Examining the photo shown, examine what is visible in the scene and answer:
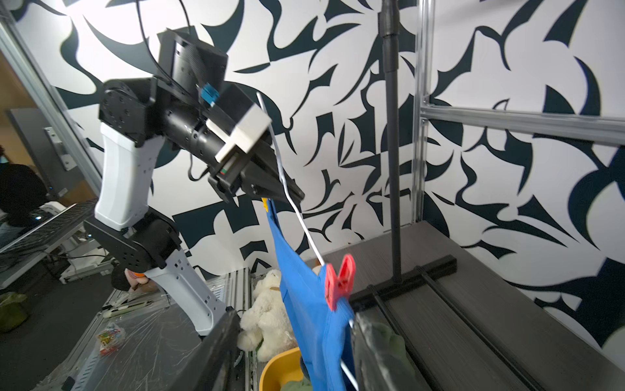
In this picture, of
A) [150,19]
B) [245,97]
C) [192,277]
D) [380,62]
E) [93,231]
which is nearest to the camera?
[245,97]

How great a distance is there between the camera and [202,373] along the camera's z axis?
61 millimetres

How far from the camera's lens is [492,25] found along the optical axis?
48.3cm

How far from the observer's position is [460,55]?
0.570 meters

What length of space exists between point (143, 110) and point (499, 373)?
29.52 inches

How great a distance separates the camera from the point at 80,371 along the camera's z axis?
2.063 ft

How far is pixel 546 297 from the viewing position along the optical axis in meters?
0.516

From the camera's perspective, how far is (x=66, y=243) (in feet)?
2.162

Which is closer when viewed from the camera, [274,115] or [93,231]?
[93,231]

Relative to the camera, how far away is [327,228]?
87.3 centimetres

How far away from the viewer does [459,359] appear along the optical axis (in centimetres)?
47.2

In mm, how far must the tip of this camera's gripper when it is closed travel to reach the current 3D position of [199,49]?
267

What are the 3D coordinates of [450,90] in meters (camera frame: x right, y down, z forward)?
(0.430, -0.286, 0.628)

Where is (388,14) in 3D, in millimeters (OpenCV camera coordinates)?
(148, -288, 370)

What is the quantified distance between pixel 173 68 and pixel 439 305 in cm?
72.9

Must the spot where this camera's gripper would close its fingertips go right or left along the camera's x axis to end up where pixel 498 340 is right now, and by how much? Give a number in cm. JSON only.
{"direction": "right", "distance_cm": 43.0}

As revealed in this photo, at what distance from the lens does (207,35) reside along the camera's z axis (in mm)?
556

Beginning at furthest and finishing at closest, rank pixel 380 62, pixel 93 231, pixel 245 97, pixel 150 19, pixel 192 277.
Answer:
pixel 380 62
pixel 150 19
pixel 192 277
pixel 93 231
pixel 245 97

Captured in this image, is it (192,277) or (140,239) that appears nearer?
(140,239)

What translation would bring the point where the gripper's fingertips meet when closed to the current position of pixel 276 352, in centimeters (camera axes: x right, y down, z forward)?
(-6.0, 29.6, 43.0)

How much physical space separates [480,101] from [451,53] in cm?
15.1

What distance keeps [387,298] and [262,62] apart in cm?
70.9

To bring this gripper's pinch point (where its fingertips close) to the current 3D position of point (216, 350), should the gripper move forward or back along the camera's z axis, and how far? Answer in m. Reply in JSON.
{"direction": "back", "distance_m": 0.025}

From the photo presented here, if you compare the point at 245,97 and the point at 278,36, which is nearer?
the point at 245,97

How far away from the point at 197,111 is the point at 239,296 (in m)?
0.635

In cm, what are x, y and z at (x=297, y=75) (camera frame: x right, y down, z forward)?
(-1.2, -32.9, 63.5)

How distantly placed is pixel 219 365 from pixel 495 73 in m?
0.717
